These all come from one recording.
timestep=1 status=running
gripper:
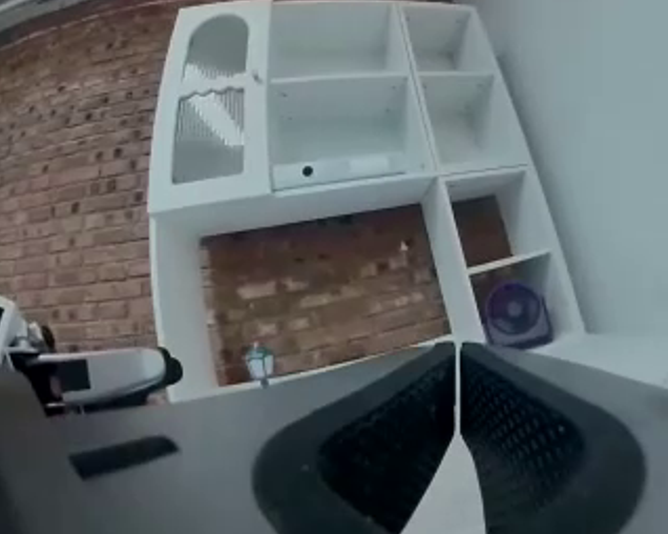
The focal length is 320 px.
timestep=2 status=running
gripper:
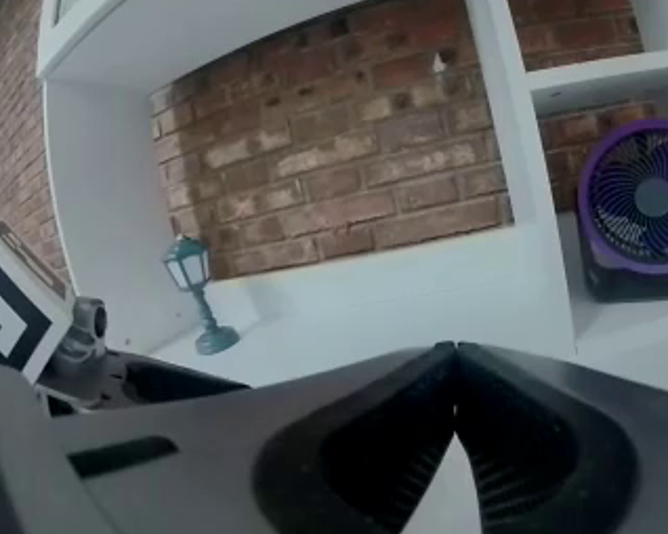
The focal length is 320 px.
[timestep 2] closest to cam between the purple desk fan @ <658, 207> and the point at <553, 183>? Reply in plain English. That would be the purple desk fan @ <658, 207>.
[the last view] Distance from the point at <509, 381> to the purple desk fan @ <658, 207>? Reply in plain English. approx 27.6 centimeters
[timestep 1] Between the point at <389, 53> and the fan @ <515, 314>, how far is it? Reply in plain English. Somewhere around 98.6 centimeters.
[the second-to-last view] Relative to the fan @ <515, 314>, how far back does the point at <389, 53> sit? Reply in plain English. 24.1 centimeters more distance.
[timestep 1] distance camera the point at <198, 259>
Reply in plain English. That's 110.2 centimeters.
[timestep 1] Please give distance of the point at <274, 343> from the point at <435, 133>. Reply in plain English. Around 89.6 centimeters, point to point.
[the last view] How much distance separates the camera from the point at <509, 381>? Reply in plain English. It's 7.7 centimeters away.
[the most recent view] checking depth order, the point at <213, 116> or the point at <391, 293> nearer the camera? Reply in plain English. That would be the point at <391, 293>.
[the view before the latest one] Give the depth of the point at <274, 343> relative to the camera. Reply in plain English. It's roughly 106.5 centimeters from the lens.
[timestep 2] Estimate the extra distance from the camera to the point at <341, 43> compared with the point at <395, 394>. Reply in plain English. About 45.3 centimeters further away.
